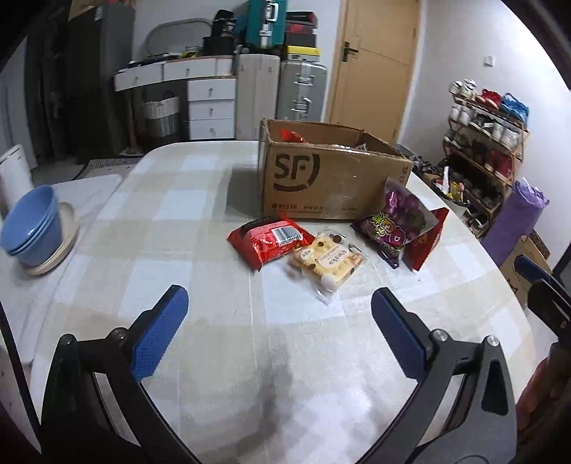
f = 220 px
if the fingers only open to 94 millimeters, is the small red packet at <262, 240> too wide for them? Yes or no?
no
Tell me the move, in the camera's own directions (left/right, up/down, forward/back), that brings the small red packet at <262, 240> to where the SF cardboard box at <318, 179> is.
right 77 millimeters / up 85 millimeters / forward 40 millimeters
